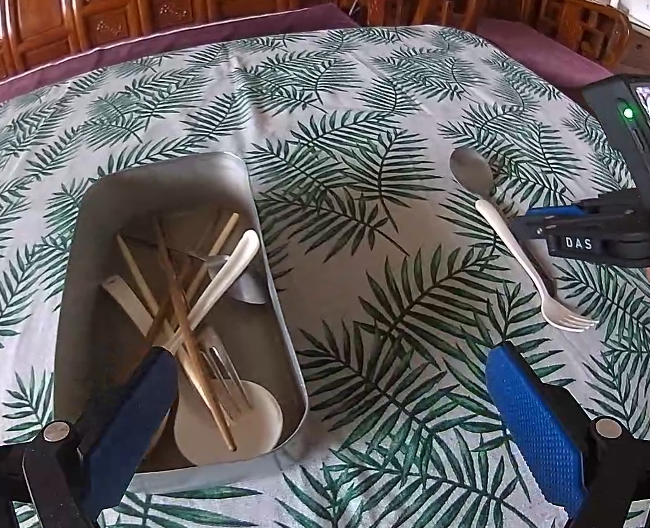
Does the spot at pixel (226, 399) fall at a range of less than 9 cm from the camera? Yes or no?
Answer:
no
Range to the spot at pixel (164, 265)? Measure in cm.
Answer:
The spot at pixel (164, 265) sits about 26.0 cm away.
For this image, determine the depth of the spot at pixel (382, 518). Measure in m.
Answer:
Approximately 0.167 m.
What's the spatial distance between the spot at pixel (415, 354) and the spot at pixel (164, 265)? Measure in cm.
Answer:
Close to 17.9 cm.
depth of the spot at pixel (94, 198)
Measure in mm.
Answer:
Estimated at 241 mm.
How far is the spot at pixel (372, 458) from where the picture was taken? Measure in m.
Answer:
I'd say 0.189 m.
